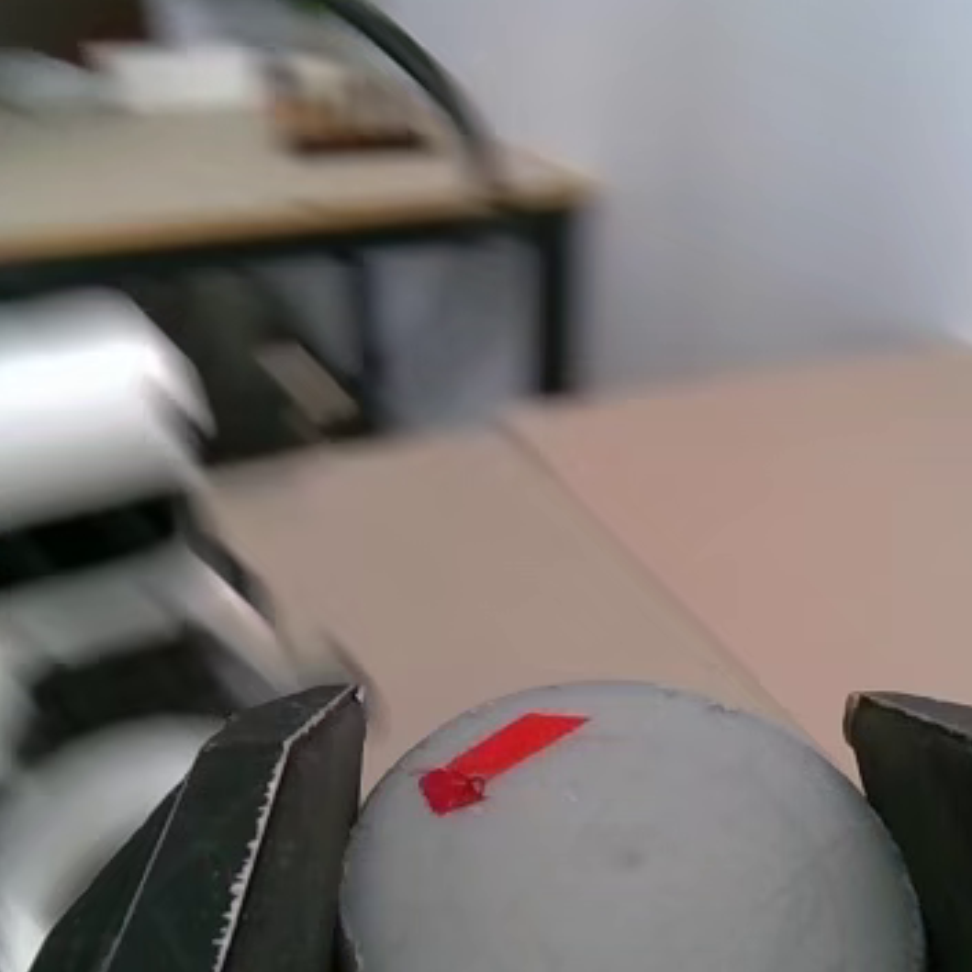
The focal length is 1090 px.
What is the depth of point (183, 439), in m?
0.175
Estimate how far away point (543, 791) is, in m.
0.091
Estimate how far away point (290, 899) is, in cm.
7.4
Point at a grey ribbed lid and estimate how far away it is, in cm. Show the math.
Pixel: (634, 965)
Edge pixels: (348, 967), (917, 929)
Span in the image = sqrt((917 - 348)^2 + (967 - 929)^2) = 570 px
True span ≈ 4.2 cm
Distance = focal length * true span / span in the image = 1090 * 4.2 / 570 = 8.0 cm
